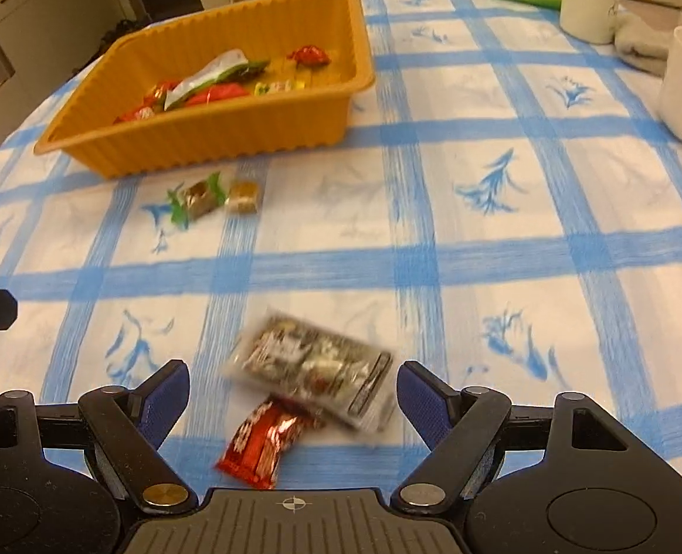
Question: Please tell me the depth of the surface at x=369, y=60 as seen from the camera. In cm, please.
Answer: 26.9 cm.

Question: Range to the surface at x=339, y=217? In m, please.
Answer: 0.281 m.

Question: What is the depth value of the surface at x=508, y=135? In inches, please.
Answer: 12.0 in.

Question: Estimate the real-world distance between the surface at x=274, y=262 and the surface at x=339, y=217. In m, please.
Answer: 0.051 m.

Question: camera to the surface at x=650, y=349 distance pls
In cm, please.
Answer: 19.8 cm.

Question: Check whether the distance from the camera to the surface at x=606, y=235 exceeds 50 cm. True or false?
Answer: False.

